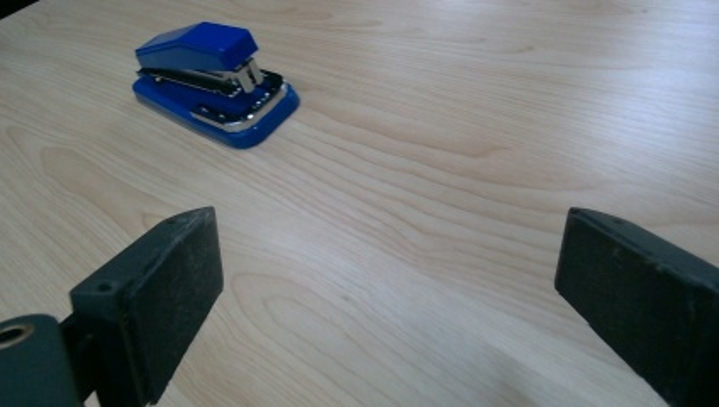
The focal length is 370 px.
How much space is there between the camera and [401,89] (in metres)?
0.239

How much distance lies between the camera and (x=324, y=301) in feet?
0.517

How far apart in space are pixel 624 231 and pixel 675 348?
0.023 metres

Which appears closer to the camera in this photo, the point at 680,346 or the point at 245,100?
the point at 680,346

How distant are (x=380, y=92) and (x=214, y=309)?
16.2 cm

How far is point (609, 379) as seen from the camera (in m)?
0.124

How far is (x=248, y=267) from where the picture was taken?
0.174 metres

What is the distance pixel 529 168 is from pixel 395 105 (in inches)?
3.50

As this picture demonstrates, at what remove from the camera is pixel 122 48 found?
345 millimetres

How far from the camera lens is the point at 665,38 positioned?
22.7 cm

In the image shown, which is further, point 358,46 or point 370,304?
point 358,46

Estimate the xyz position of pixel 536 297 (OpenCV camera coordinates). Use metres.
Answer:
(0.070, 0.037, 0.144)

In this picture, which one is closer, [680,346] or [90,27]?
[680,346]

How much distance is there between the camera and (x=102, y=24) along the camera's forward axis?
0.390 m

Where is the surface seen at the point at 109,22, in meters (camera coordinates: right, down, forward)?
(-0.265, -0.192, 0.389)

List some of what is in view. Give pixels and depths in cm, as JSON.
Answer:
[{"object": "blue stapler", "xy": [211, 80], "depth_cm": 23.0}]

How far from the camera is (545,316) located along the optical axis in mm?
139

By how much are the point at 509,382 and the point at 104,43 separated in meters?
0.439
